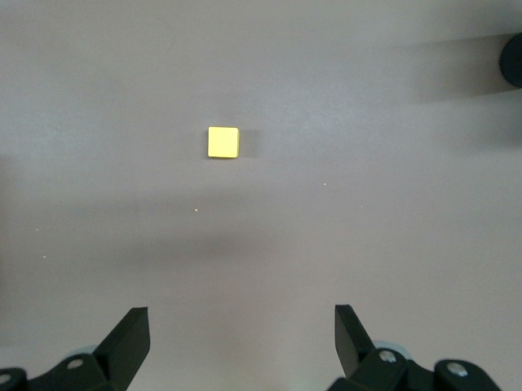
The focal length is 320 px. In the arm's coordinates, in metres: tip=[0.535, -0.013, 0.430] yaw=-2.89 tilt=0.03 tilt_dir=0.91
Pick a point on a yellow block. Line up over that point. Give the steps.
Yellow block: at (223, 142)
Spot straight below the gripper: (261, 196)
Offset right in the image ≈ -0.060 m
Offset up in the image ≈ 0.100 m
Image right, in the arm's axes = (cos(yaw), sin(yaw)) = (cos(-2.89), sin(-2.89)) = (-0.969, -0.249)
Image up, in the arm's axes = (-sin(yaw), cos(yaw)) = (0.249, -0.969)
Move = offset right × image right + offset up × image up = -0.060 × (-0.969, -0.249) + 0.100 × (0.249, -0.969) = (0.083, -0.082) m
Target = tip + move = (0.535, -0.013) + (0.083, -0.082) = (0.618, -0.095) m
Length of the move = √(0.083² + (-0.082)²) = 0.117 m
Lined up before the move (within 0.02 m)? 0.117 ≥ 0.02, so no
